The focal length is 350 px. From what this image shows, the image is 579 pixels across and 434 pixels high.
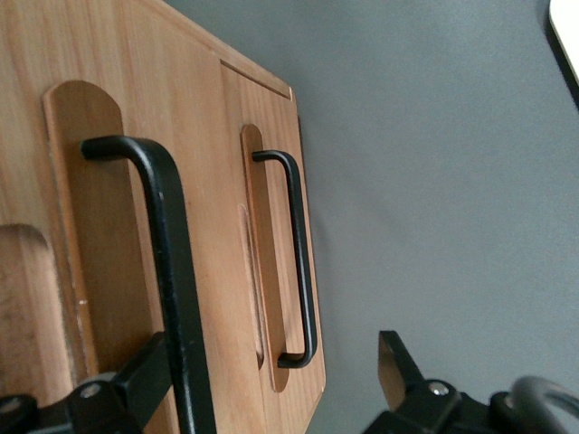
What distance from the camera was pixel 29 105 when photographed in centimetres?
10.9

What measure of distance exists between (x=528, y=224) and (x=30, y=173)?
1.199 ft

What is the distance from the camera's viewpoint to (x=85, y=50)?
13.1 centimetres

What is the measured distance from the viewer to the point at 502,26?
11.97 inches

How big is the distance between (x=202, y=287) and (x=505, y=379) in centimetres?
32.7

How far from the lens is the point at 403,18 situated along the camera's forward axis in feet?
1.083

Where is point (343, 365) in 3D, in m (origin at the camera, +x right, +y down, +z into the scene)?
(0.057, 0.171, 0.400)

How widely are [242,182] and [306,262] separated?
7.6 centimetres

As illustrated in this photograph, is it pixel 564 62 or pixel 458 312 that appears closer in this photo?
pixel 564 62

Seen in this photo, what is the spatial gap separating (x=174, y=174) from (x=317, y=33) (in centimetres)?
30.9

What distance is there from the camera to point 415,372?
0.347 ft

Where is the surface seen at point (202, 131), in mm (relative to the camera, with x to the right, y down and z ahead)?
(-53, -50, 200)

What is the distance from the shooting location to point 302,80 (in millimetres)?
372

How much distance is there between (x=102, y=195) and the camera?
5.03 inches

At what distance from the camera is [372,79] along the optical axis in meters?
0.348

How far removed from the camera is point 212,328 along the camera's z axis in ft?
0.619

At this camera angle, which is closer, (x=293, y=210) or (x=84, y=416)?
(x=84, y=416)

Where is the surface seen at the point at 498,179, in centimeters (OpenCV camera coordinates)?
(19.0, -3.5, 32.2)

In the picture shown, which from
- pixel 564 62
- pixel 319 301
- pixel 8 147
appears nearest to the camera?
pixel 8 147

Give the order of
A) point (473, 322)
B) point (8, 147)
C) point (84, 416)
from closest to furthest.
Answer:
point (84, 416) → point (8, 147) → point (473, 322)

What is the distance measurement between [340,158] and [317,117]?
2.00 inches

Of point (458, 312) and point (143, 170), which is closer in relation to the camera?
point (143, 170)

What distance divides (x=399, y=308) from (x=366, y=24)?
29.2cm
